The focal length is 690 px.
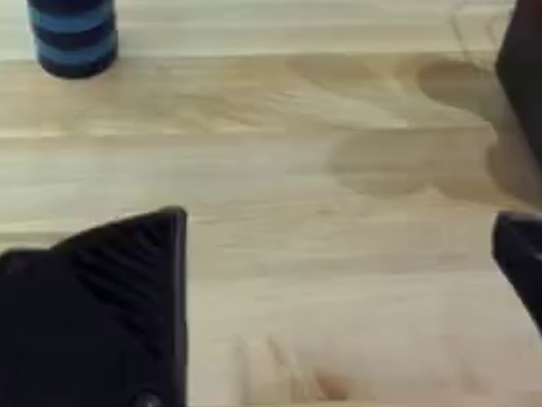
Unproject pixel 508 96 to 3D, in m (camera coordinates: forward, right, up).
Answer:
(0.602, 0.196, 0.090)

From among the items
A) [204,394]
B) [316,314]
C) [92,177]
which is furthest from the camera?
[92,177]

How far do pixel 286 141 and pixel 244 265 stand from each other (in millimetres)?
124

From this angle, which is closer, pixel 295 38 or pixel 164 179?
pixel 164 179

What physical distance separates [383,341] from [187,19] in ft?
1.159

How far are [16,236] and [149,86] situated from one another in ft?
0.601

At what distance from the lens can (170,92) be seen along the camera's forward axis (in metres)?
0.609

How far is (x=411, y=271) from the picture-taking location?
539mm

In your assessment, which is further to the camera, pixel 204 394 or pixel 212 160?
pixel 212 160

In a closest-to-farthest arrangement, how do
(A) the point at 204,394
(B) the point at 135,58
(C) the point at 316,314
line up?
(A) the point at 204,394
(C) the point at 316,314
(B) the point at 135,58

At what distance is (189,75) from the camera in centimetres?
62.1

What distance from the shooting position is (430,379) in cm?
49.6

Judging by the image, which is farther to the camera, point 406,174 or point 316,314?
point 406,174

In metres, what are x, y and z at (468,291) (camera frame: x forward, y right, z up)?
(0.535, 0.143, -0.064)

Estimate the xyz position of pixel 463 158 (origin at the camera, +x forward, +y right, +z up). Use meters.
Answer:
(0.602, 0.159, 0.038)

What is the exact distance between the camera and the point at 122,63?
62.1 cm

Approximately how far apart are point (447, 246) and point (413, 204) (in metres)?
0.042

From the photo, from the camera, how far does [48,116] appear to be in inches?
22.75

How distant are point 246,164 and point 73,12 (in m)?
0.189

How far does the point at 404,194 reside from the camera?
57.6 cm

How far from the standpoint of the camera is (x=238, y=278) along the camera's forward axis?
518 mm

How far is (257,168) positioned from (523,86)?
0.218 m

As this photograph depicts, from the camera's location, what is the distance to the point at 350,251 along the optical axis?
0.542 m
